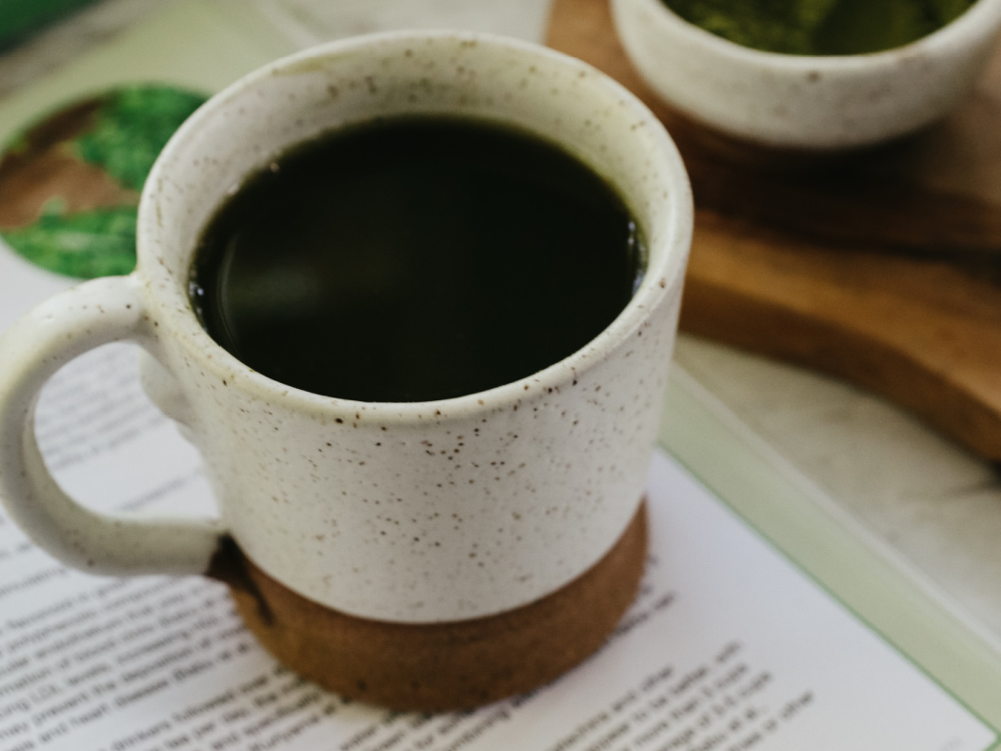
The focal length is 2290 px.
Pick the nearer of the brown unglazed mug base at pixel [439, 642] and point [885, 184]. The brown unglazed mug base at pixel [439, 642] is closer to the camera.
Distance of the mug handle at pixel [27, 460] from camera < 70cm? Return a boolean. True
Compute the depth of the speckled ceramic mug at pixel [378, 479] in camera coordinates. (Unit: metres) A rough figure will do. The camera is 0.36m from the speckled ceramic mug at pixel [378, 479].
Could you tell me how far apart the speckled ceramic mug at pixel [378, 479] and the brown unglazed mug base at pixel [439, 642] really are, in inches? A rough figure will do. 2in
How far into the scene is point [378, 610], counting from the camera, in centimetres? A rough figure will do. Looks like 40cm.
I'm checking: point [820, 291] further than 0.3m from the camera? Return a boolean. True
